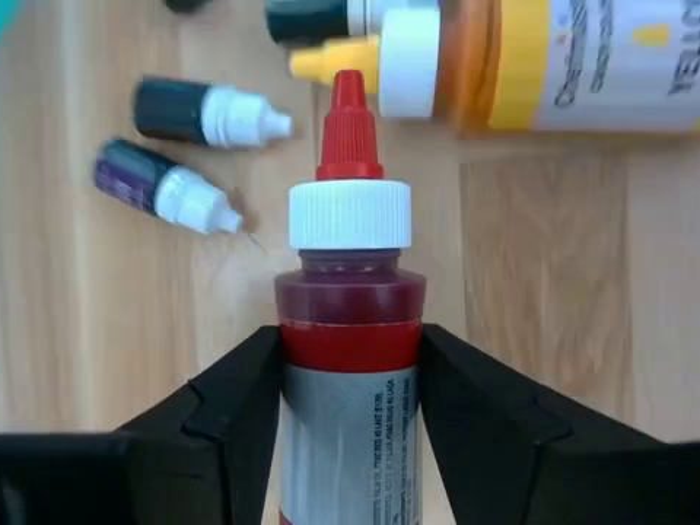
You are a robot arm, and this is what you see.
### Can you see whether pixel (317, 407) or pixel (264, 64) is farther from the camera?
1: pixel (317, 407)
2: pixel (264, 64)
2

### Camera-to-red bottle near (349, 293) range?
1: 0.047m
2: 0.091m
2

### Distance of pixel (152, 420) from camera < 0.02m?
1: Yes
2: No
2

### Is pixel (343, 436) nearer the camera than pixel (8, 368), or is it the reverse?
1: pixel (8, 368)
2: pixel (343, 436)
2

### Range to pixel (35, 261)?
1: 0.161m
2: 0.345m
1

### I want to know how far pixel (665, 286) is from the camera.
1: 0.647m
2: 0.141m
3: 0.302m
2

